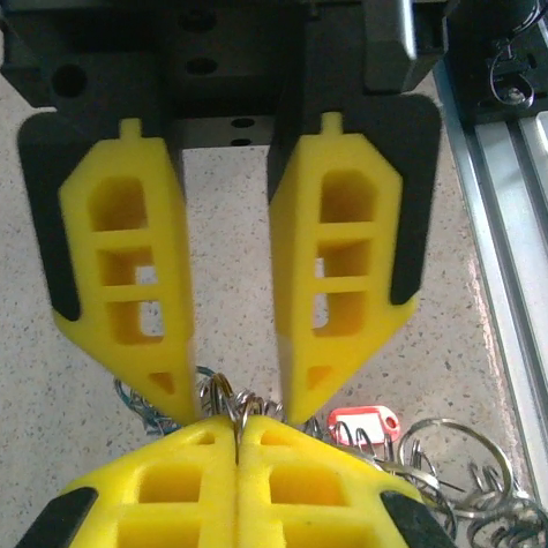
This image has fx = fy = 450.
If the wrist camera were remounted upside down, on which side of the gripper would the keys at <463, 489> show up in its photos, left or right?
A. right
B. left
B.
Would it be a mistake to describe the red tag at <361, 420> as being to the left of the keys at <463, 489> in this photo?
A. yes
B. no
B.
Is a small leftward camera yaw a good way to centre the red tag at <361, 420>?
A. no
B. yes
A.
